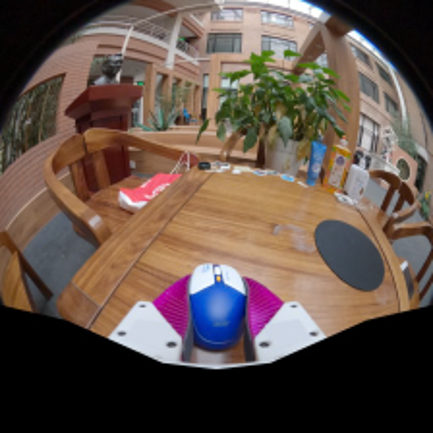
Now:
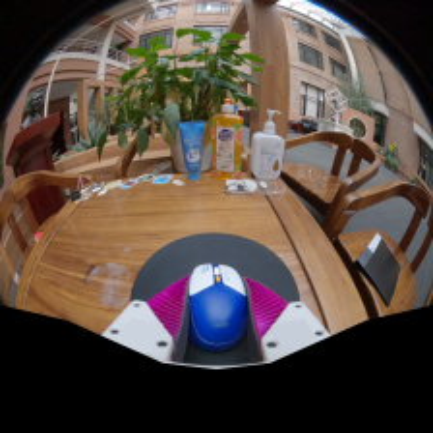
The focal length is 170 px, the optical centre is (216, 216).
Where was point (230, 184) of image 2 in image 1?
[338, 196]
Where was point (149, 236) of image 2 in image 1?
[307, 214]
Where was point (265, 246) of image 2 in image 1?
[366, 235]
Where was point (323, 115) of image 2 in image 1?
[376, 150]
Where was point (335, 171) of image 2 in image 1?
[384, 206]
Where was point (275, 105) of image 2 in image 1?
[347, 136]
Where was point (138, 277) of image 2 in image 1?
[316, 235]
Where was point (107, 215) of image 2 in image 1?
[260, 191]
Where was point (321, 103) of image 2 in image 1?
[376, 137]
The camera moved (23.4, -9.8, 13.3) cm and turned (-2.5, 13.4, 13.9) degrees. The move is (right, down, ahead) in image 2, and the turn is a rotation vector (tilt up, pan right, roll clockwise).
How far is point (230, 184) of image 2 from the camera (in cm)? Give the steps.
Match in image 1: (338, 196)
Lens distortion: too large to triangulate
Estimated depth ≈ 40.9 cm
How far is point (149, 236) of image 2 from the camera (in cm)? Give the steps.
Match in image 1: (307, 214)
Lens distortion: too large to triangulate
Estimated depth ≈ 27.2 cm
